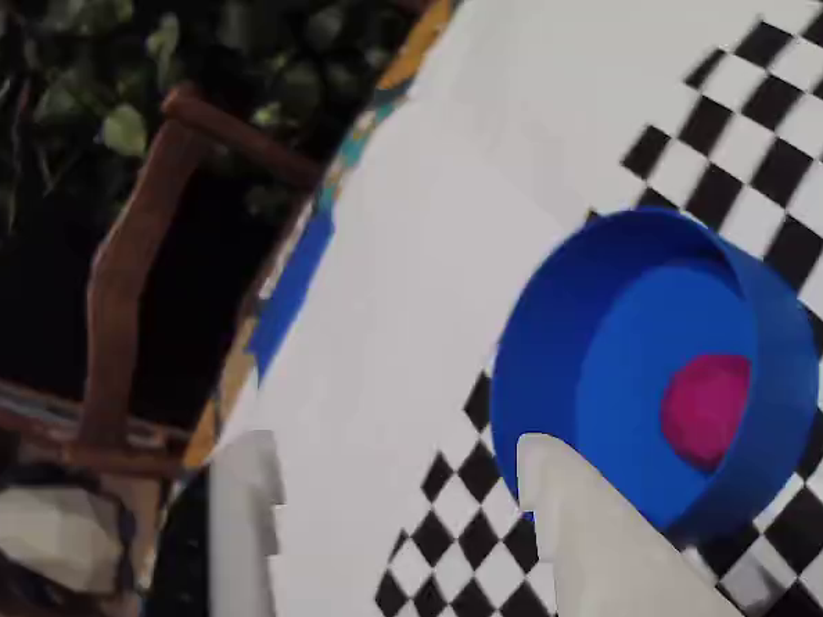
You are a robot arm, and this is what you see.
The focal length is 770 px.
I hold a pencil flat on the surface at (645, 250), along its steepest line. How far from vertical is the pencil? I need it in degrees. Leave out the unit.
1
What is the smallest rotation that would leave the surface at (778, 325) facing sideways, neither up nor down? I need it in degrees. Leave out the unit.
0
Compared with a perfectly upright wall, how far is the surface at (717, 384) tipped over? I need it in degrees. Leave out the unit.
66
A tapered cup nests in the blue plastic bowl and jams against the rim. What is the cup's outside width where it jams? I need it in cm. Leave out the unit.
10
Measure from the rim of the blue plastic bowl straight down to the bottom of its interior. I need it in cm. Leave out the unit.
4
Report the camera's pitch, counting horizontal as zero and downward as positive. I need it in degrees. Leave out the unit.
33
